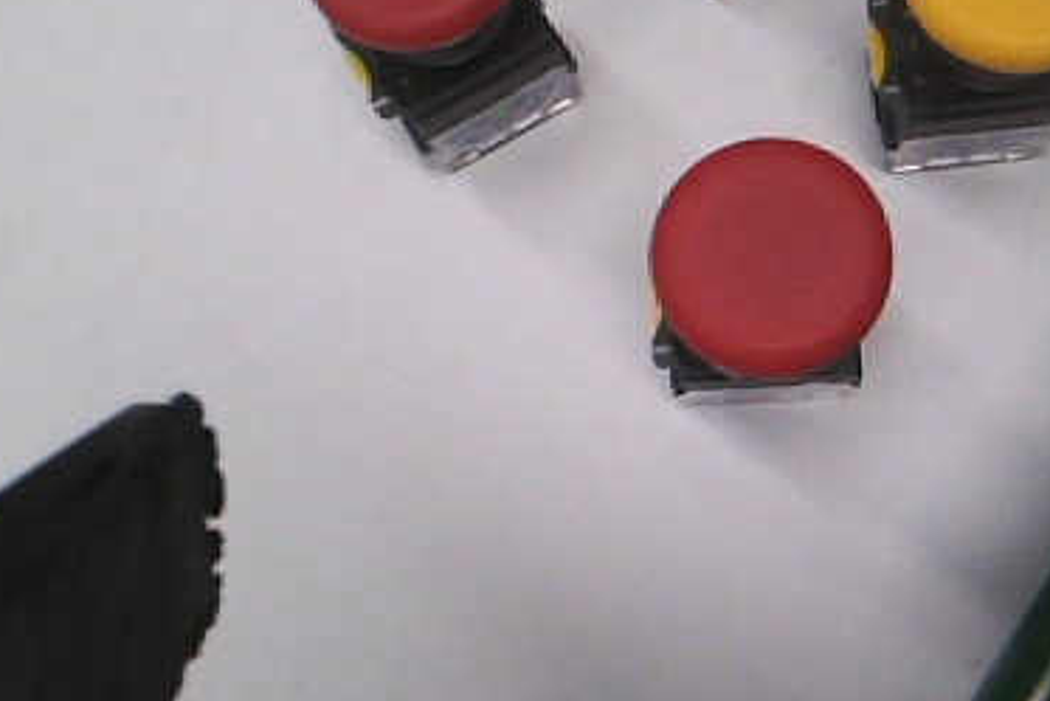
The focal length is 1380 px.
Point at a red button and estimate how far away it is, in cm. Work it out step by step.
Pixel: (769, 257)
Endpoints: (651, 259), (890, 259)
Apparent size = 890 - 651 = 239 px
Physical size: about 3.7 cm
Depth = focal length * physical size / apparent size = 1380 * 3.7 / 239 = 21.4 cm
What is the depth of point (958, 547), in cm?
27.2
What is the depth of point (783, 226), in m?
0.216
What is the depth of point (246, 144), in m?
0.303
